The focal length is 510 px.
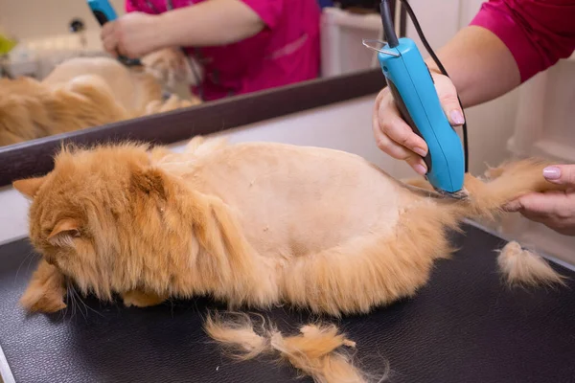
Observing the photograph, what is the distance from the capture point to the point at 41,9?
0.99m

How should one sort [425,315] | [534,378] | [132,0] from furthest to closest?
[132,0] → [425,315] → [534,378]

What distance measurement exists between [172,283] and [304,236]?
0.17 m

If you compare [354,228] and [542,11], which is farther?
[542,11]

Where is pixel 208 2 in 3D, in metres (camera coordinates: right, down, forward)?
(-0.16, -0.38, 1.01)

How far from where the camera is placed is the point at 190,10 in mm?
1011

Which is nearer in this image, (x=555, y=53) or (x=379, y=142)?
(x=379, y=142)

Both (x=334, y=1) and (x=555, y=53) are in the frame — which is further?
(x=334, y=1)

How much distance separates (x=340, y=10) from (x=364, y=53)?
0.53ft

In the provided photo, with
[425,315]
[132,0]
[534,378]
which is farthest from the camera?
[132,0]

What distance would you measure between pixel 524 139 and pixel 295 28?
0.55 meters

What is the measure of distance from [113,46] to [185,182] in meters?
0.55

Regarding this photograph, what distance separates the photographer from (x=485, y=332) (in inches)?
23.8

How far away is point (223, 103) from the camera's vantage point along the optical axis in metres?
0.97

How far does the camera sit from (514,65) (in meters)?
0.84

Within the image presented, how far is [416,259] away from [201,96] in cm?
59

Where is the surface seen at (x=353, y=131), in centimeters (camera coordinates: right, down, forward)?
(15, -14, 115)

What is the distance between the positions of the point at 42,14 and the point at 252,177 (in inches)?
25.3

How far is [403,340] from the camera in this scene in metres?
0.60

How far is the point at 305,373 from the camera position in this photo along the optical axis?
1.84 feet

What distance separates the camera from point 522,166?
0.70 m

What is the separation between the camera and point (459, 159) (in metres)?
0.62

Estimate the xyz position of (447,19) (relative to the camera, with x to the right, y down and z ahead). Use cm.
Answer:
(35, -38, 112)
